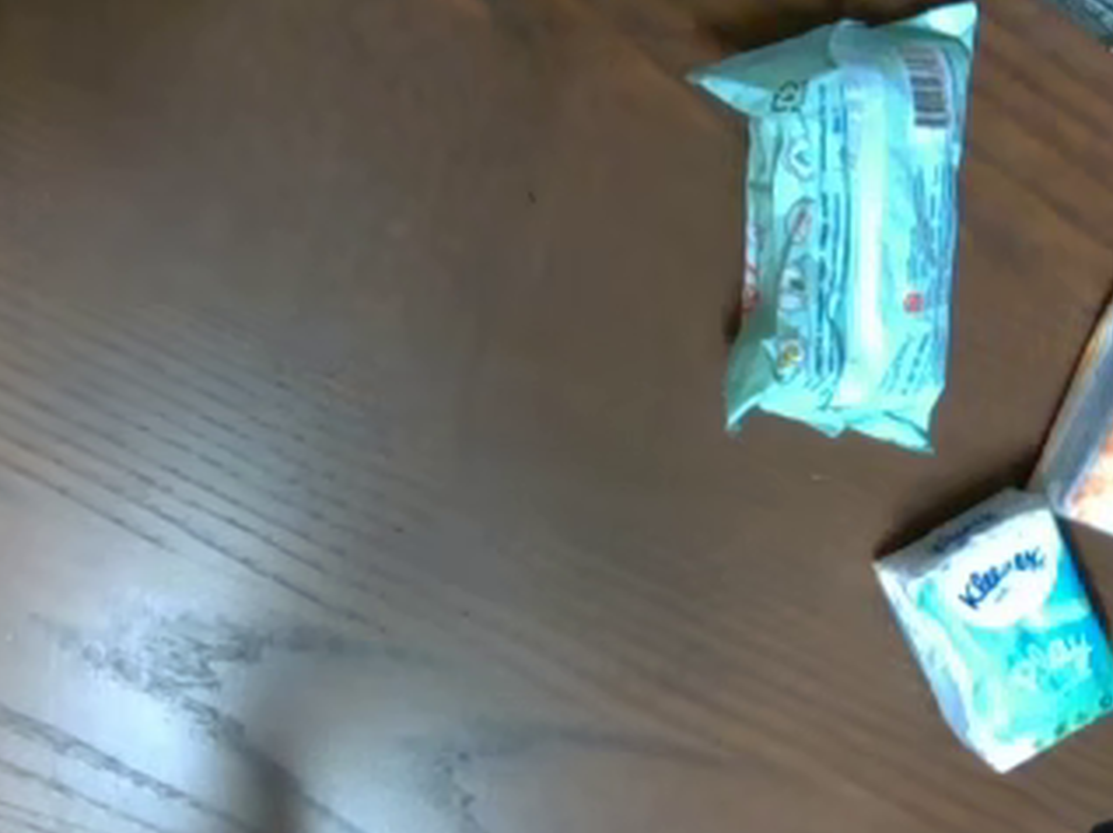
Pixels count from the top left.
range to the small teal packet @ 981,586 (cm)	34
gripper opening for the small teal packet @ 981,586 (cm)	5
